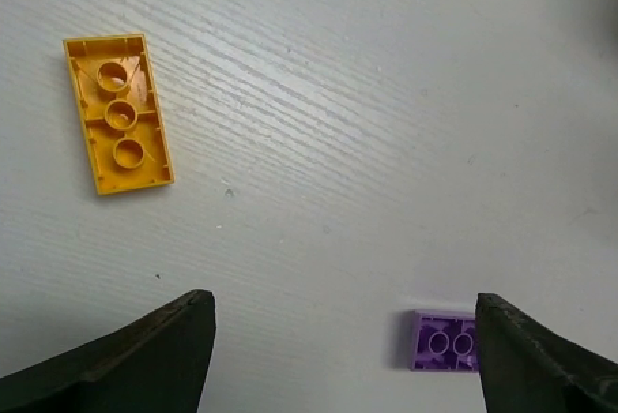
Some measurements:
Suppose each object is pasted where the other one was. Is the purple lego at (x=443, y=334) now to the right or left of the orange lego at (x=109, y=67)? Answer: Left.
Sweeping a vertical line from the image's left edge toward its right, would it reach the orange lego at (x=109, y=67) before the purple lego at (x=443, y=334)? Answer: Yes.
If the photo is rotated 90 degrees clockwise, which ends up farther left: the purple lego at (x=443, y=334) or the orange lego at (x=109, y=67)? Answer: The purple lego.
